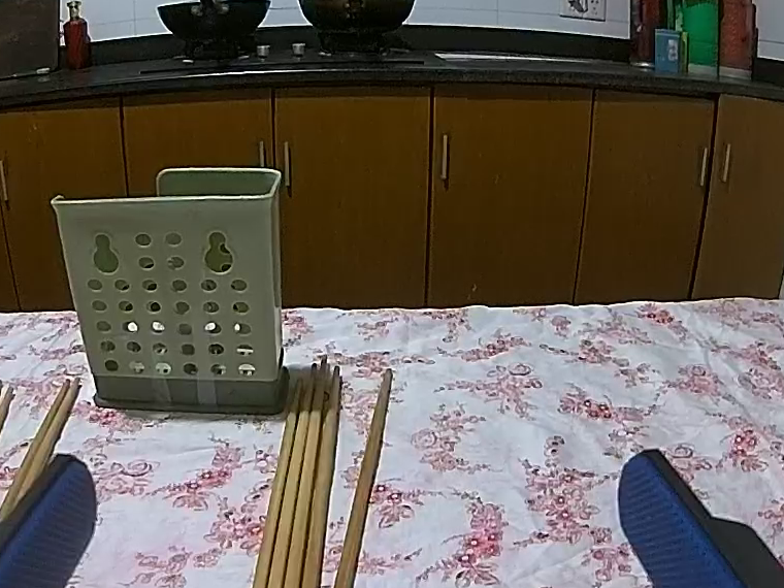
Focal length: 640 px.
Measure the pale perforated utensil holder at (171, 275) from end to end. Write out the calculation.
Actual span: about 15.6 cm
Endpoints: (166, 169), (170, 409)
Span in the image = sqrt((170 - 166)^2 + (409 - 169)^2) = 240 px
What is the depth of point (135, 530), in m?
0.293
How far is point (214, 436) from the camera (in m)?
0.373
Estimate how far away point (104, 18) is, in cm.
184.6
